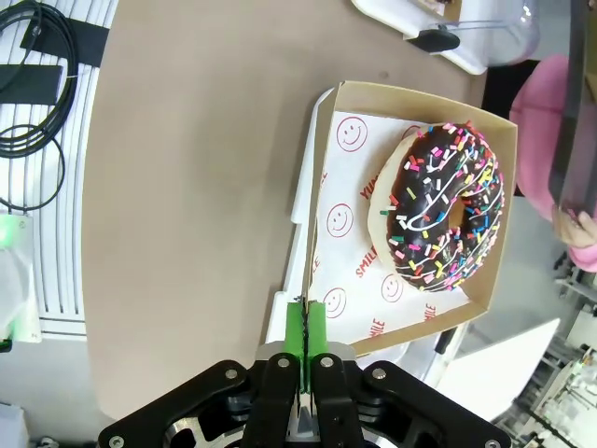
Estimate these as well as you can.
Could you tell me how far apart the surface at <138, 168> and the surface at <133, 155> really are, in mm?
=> around 16 mm
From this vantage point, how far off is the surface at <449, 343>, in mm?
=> around 354 mm
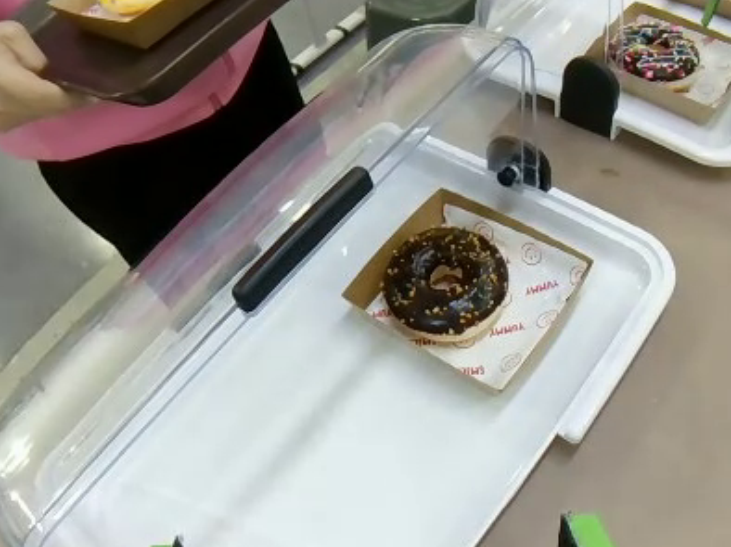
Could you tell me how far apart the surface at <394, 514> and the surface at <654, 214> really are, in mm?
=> around 328 mm
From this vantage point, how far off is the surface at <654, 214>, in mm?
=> around 534 mm
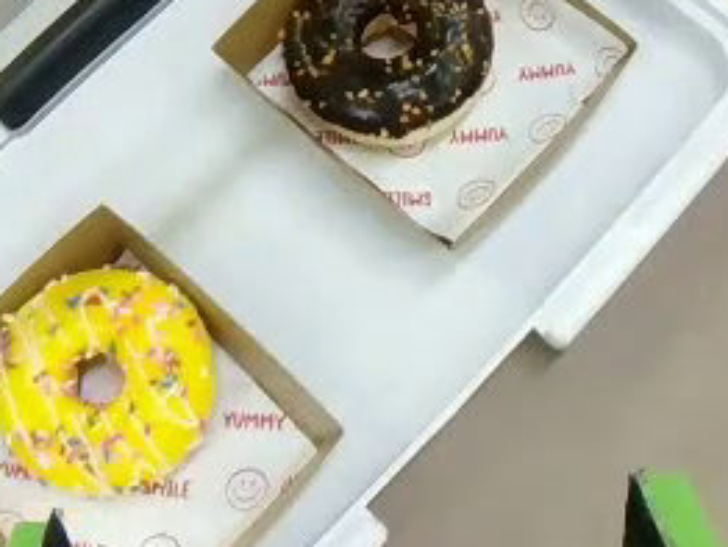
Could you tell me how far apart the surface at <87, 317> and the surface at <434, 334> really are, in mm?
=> around 143 mm
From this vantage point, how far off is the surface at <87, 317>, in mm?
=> around 395 mm
